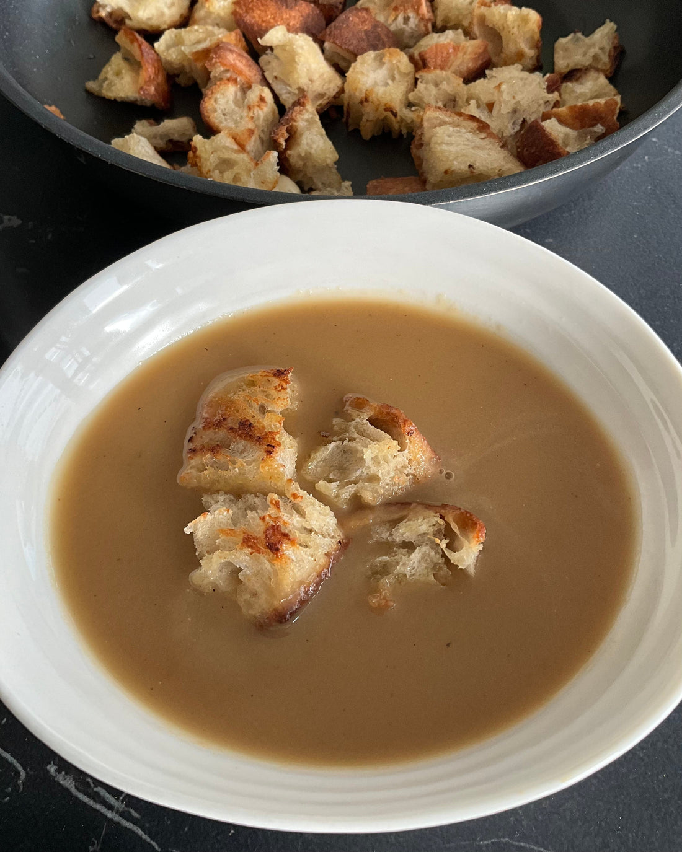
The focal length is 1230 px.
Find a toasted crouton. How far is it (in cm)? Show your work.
Pixel: (265, 551)
Endpoints: (197, 551), (342, 549)
Size in the image = sqrt((342 - 197)^2 + (551 - 549)^2) = 145 px
True size ≈ 3.7 cm
Distance from the camera = focal length * true size / size in the image = 1230 * 3.7 / 145 = 31.4 cm
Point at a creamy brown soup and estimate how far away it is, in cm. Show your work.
Pixel: (341, 636)
Endpoints: (56, 563), (635, 525)
Size in the image = sqrt((635 - 56)^2 + (563 - 525)^2) = 580 px
True size ≈ 15.3 cm
Distance from the camera = focal length * true size / size in the image = 1230 * 15.3 / 580 = 32.4 cm
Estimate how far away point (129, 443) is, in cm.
34.7
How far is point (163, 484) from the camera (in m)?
0.337
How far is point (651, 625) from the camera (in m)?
0.307
